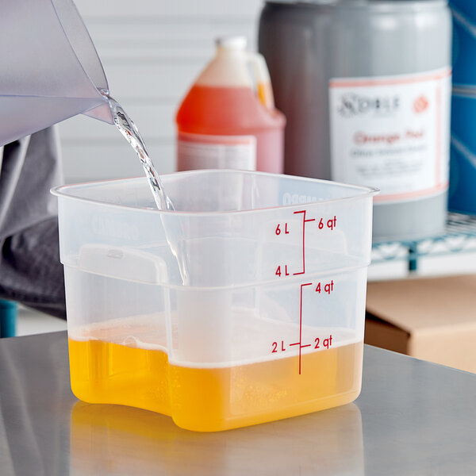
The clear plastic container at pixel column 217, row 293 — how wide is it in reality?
The clear plastic container at pixel column 217, row 293 has a width of 207 millimeters.
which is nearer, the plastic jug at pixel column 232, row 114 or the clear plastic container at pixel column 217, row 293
In the comparison between the plastic jug at pixel column 232, row 114 and the clear plastic container at pixel column 217, row 293, the closer to the camera is the clear plastic container.
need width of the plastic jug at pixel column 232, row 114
Edge to edge, the plastic jug at pixel column 232, row 114 spans 145 millimeters.
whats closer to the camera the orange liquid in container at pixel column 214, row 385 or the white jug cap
The orange liquid in container at pixel column 214, row 385 and the white jug cap differ in depth, and the closer of them is the orange liquid in container.
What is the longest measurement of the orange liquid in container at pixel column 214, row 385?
At full length, the orange liquid in container at pixel column 214, row 385 measures close to 235 millimeters.
